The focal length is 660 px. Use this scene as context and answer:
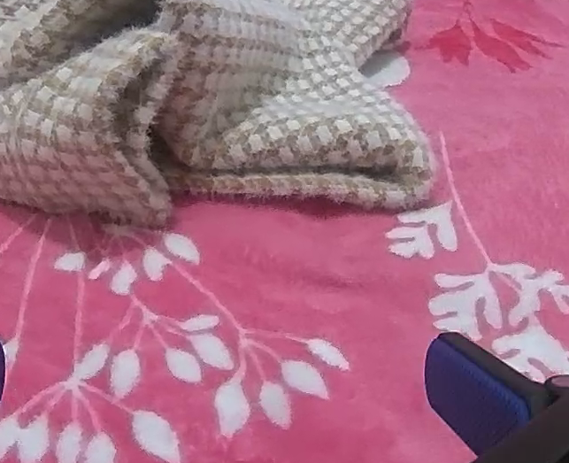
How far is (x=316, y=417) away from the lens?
0.770 feet

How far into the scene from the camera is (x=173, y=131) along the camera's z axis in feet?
1.028

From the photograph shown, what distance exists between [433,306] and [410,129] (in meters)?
0.099

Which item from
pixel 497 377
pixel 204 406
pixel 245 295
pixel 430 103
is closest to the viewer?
pixel 497 377

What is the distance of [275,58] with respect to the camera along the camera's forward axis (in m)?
0.352

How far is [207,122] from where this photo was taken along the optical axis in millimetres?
318

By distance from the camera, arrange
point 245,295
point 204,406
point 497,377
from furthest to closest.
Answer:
point 245,295 → point 204,406 → point 497,377

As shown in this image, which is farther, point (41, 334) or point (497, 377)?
point (41, 334)

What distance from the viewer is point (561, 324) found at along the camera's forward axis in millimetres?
275

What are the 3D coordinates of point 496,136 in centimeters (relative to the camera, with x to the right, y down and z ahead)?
(13.6, -5.9, 40.4)

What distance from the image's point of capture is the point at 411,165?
325mm

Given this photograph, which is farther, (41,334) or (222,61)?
(222,61)

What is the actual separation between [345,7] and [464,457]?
33.4 centimetres

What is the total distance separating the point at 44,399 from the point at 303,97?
0.220m

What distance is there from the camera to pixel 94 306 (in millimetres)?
268

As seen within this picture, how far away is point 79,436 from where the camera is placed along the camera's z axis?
0.721 ft

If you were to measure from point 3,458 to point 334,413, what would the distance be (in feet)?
0.395

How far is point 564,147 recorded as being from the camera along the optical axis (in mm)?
400

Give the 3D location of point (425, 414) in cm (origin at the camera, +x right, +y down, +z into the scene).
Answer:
(5.3, 6.8, 23.5)

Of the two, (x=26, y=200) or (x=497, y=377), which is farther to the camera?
(x=26, y=200)

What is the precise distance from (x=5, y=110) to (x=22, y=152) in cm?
3.1

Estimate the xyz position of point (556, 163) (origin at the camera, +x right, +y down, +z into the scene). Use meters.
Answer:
(0.169, -0.040, 0.383)

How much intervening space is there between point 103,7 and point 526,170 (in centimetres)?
25.3
